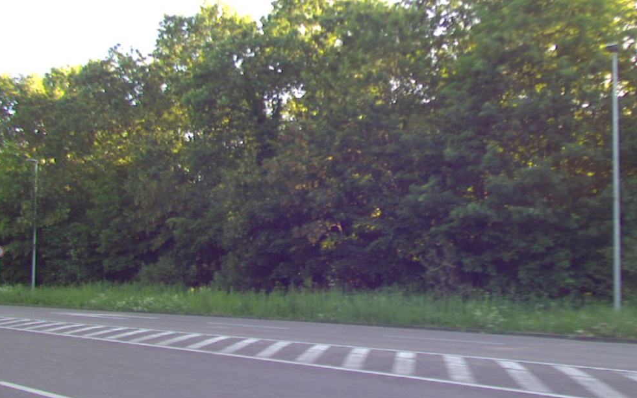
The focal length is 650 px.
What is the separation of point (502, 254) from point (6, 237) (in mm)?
33420

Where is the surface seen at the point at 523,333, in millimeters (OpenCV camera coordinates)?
(5419, 3462, 16789)

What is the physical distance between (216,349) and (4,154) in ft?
158

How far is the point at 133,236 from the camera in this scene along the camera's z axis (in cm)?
3849

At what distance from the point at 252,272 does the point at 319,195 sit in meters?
6.99

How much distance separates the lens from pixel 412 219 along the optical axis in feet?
80.4

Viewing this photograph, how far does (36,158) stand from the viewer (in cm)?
4600

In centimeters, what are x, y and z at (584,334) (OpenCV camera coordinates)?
(649, 320, 1544)

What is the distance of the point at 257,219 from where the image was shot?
1173 inches

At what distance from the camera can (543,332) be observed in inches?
652

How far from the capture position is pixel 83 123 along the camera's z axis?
43.1 m

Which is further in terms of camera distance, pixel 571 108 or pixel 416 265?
pixel 416 265

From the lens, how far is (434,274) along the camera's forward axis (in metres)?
25.2

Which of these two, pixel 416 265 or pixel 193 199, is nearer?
pixel 416 265

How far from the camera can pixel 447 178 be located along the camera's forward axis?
87.3ft

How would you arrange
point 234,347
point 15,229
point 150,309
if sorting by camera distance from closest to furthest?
1. point 234,347
2. point 150,309
3. point 15,229

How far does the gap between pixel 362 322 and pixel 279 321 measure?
3303 mm

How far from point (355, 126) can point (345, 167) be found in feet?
7.99

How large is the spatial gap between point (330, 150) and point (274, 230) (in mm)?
6311

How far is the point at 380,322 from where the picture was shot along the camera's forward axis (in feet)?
63.9

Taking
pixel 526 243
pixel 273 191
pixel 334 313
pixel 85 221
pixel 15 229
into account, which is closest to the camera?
pixel 334 313

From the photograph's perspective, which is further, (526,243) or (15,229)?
(15,229)

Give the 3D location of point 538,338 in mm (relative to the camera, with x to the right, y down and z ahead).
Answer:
(5668, 3477, 16273)
